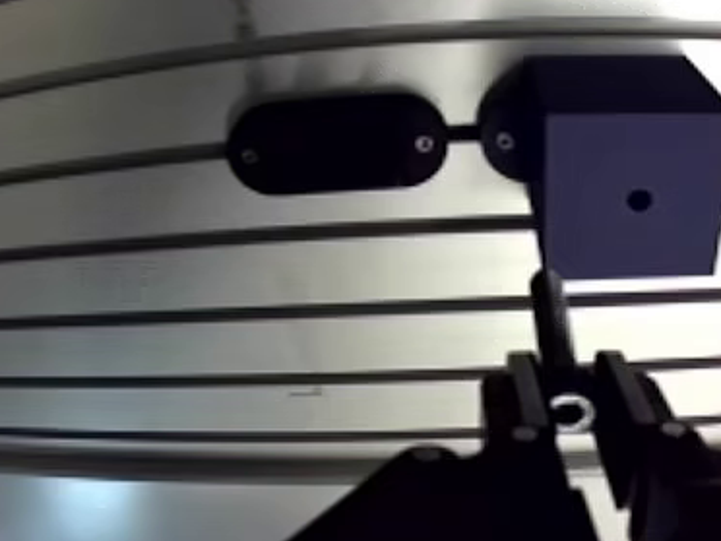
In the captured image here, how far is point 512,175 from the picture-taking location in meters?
0.341

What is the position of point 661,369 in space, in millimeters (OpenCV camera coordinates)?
(177, 58, 411)

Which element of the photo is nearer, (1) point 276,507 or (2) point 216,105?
(2) point 216,105

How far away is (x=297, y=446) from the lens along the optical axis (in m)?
0.475

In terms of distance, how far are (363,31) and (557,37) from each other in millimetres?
87

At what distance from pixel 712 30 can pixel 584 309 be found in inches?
6.49

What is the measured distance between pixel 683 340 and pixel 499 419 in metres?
0.291

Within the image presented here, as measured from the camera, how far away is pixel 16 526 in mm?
556

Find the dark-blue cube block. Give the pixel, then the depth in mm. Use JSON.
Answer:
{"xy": [675, 128], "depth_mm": 256}

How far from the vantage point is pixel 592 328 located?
39.6 centimetres

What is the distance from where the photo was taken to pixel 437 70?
32.7 cm

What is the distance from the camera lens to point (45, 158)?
0.370 metres

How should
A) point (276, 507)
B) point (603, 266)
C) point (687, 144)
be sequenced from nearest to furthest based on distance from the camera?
point (687, 144) < point (603, 266) < point (276, 507)

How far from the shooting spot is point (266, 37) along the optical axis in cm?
32.5

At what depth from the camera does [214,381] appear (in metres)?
0.453

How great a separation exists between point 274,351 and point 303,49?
0.590 feet

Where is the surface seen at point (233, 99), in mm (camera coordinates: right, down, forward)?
(-61, -81, 344)

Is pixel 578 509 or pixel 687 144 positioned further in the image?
pixel 687 144
